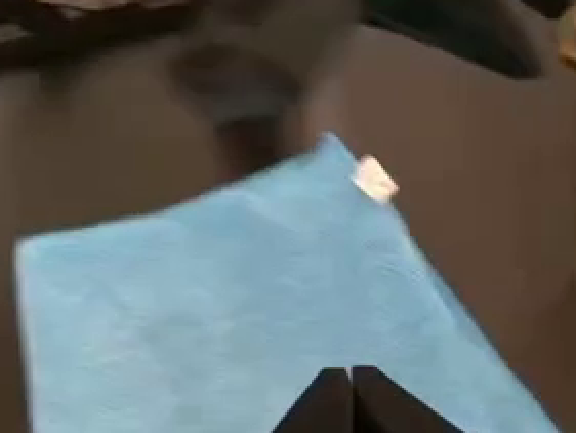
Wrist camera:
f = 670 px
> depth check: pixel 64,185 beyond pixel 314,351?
Yes
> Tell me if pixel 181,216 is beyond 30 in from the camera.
No
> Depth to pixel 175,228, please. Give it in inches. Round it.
14 in
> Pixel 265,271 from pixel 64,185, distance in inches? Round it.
6 in
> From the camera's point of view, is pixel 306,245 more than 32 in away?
No
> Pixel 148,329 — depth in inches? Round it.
12 in
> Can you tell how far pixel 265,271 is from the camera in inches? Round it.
13 in
